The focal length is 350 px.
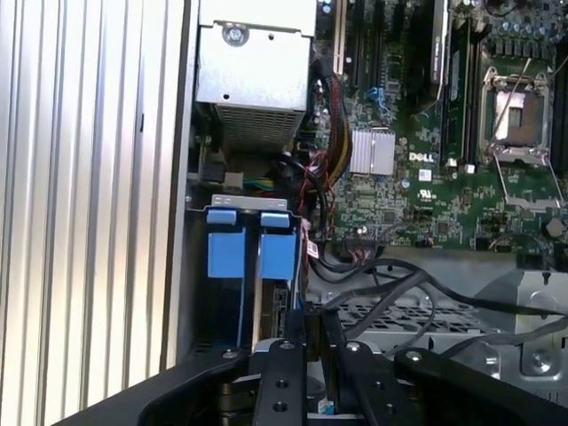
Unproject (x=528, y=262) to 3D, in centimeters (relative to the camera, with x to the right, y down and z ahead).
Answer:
(26.8, 4.9, 38.1)

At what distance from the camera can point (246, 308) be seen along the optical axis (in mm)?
231

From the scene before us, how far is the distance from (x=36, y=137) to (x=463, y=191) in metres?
0.430

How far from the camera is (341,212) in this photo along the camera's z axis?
0.353m

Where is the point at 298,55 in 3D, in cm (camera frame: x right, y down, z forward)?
(0.9, -9.3, 20.1)

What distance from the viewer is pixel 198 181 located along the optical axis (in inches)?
8.52

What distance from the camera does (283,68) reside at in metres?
0.200

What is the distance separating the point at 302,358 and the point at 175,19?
0.365m

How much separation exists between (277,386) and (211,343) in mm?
214

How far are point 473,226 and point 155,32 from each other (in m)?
0.384

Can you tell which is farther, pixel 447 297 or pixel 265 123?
pixel 447 297

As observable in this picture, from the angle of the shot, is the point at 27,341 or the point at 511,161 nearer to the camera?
the point at 27,341

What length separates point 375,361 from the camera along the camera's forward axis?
0.098m

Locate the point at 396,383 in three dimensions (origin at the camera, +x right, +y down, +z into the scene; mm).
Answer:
(27, 40, 85)

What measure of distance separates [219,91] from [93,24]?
24.0cm

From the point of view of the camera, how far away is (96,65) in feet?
1.116

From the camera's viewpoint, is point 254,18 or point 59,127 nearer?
point 254,18

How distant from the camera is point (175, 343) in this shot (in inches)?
7.51

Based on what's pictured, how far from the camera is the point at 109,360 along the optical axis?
338 mm

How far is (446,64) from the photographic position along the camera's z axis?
0.290m

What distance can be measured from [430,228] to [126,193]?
0.310 metres

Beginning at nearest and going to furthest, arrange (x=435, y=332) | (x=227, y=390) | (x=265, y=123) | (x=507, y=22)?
(x=227, y=390), (x=265, y=123), (x=435, y=332), (x=507, y=22)

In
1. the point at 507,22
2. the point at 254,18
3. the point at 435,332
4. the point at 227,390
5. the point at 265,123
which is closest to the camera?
the point at 227,390
